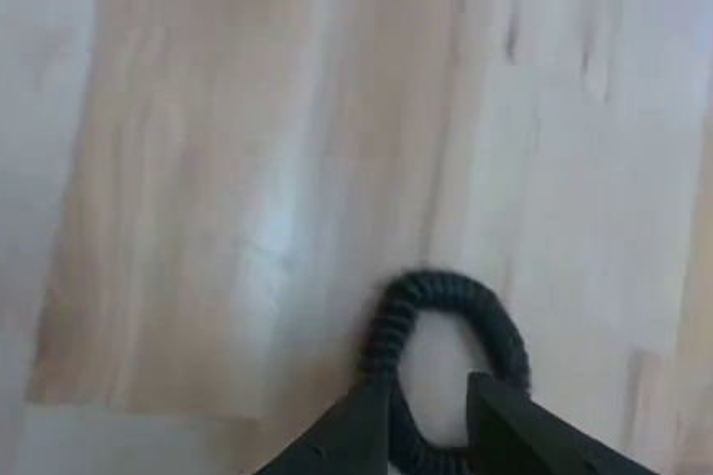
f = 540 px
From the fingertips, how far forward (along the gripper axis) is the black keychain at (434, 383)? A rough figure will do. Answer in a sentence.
Along where the gripper points, the separation between its tips and the black keychain at (434, 383) is 2 cm.
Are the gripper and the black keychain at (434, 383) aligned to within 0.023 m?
yes
